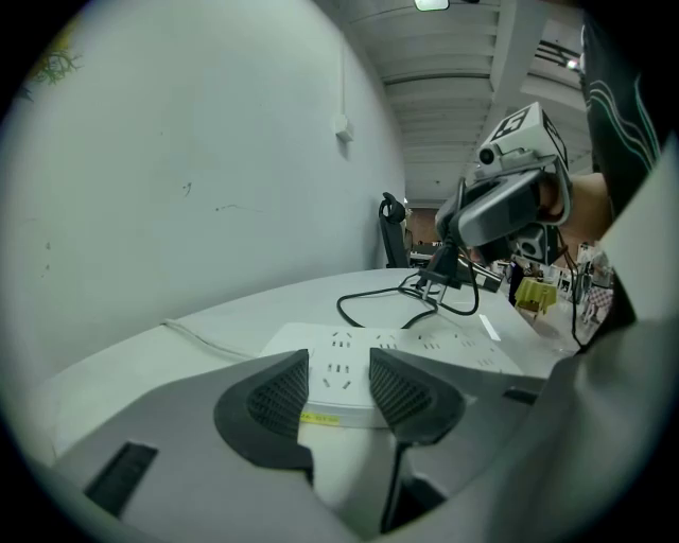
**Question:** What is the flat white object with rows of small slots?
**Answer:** It is a power strip with several sockets.

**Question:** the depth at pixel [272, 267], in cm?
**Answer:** around 38.0 cm

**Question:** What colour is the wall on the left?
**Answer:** The wall on the left is white.

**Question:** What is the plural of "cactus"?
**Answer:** Cacti or cactuses

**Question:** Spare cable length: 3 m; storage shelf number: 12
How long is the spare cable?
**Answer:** The spare cable is 3 m long.

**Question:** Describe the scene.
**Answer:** A gripper with dark ridged fingers points at a white power strip on a white table beside a wall. On the right, another gripper device is held up near a black plug, with a dark cable lying on the table. A cluttered room with a high ceiling is visible in the background.

